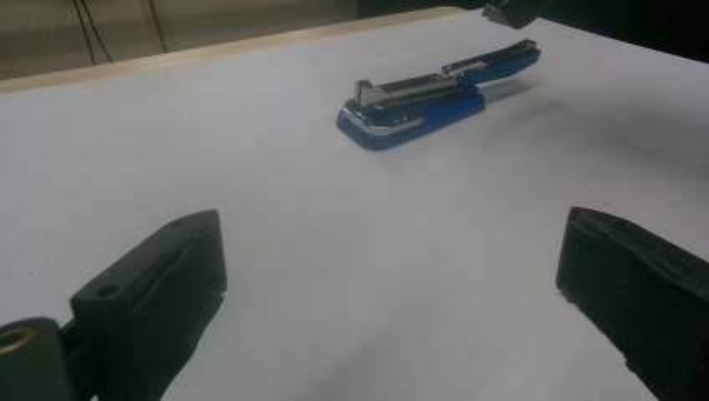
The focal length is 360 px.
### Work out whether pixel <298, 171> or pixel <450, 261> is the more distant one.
Pixel <298, 171>

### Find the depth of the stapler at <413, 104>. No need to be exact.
About 29 cm

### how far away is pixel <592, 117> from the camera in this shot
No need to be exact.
About 33 cm

